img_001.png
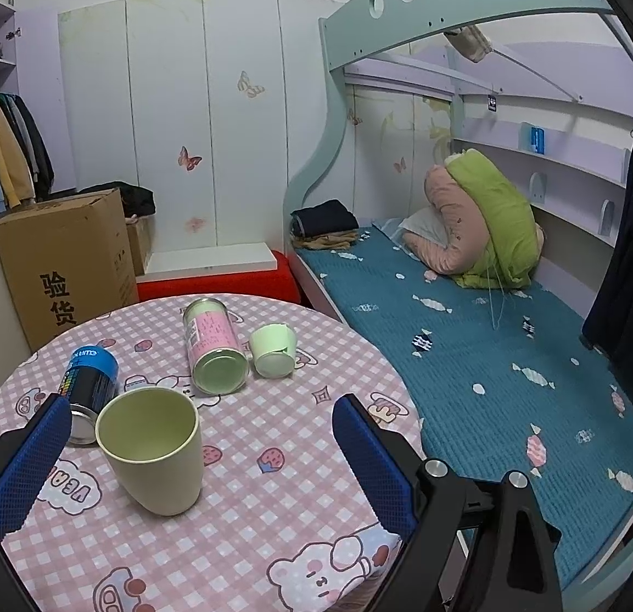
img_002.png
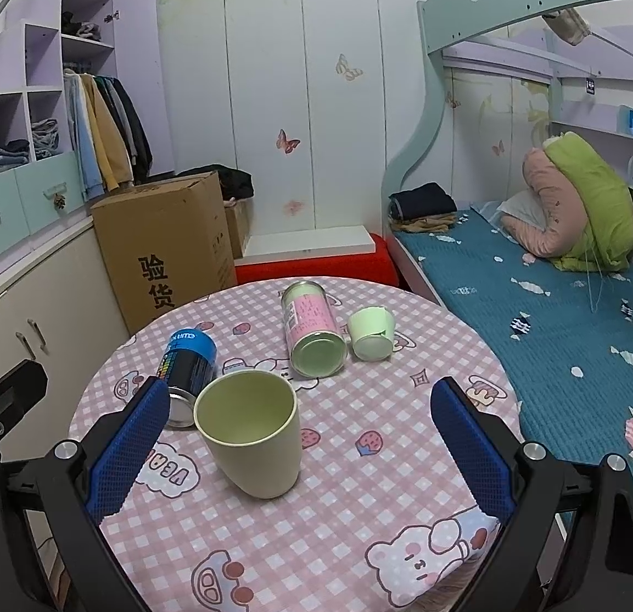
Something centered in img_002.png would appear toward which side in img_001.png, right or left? Left
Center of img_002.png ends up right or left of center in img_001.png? Left
